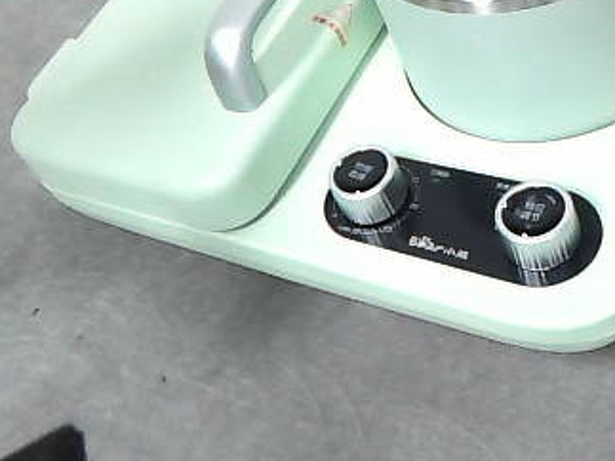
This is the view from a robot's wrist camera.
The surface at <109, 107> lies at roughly 47.1 cm from the camera.
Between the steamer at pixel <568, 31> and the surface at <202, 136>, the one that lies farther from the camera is the surface at <202, 136>.
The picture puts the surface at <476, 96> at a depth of 38.0 cm.
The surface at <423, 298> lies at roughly 37.2 cm from the camera.
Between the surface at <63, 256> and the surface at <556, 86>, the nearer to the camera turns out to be the surface at <556, 86>.
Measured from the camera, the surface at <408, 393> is 40.3 cm away.
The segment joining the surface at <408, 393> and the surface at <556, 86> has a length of 15.7 cm.
